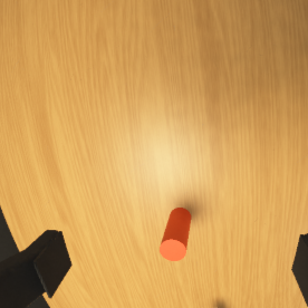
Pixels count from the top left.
> Identify the one closer to the camera: the spot at [20, 59] or the cylinder at [175, 234].
The cylinder at [175, 234].
> Quick one: depth of the spot at [247, 125]? A rough figure will do. Write numbers in words.
Twenty-four centimetres.
> For this image, determine the depth of the spot at [135, 281]. A rough figure will do. Write numbers in words.
Thirty-two centimetres.
> Which has the lower depth value, the spot at [220, 127] or the spot at [193, 240]?
The spot at [220, 127].
